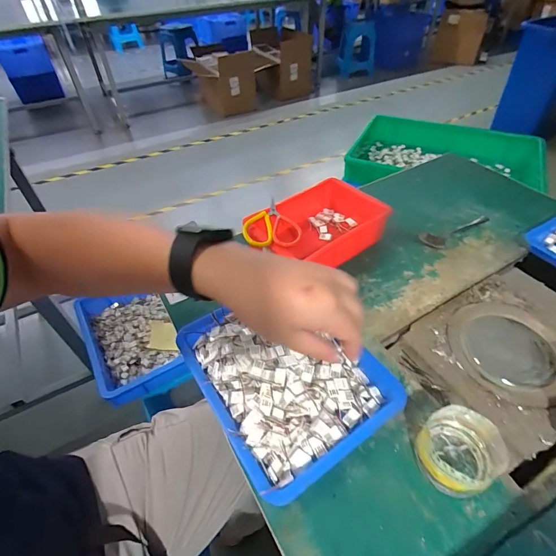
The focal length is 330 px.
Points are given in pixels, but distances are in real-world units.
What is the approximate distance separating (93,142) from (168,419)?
6.562ft

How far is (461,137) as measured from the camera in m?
0.880

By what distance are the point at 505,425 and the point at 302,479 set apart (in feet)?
0.726

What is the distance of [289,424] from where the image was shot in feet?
1.076

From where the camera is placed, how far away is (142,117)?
2.116 m

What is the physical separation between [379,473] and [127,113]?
2470 mm

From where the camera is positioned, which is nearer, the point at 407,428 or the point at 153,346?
the point at 407,428

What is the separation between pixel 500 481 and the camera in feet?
1.001

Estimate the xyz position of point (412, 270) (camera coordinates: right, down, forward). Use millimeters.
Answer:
(197, -11, 491)

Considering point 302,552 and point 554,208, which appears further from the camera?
point 554,208

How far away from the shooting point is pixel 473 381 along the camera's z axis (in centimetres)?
37.1

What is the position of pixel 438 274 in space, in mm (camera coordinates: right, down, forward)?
(232, -4, 483)

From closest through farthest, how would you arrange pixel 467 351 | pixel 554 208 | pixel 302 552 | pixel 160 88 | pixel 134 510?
pixel 302 552 → pixel 467 351 → pixel 134 510 → pixel 554 208 → pixel 160 88

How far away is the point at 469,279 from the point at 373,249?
0.462ft

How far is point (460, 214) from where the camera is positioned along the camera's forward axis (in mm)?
573

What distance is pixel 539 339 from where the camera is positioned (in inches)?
15.86

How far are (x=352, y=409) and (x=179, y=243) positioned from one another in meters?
0.240

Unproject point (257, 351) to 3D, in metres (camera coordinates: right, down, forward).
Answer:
(-0.022, 0.080, 0.362)

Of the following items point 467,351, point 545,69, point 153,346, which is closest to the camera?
point 467,351

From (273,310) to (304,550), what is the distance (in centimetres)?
20.2

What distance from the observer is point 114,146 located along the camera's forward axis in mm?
2002

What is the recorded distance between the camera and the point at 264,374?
0.354 metres
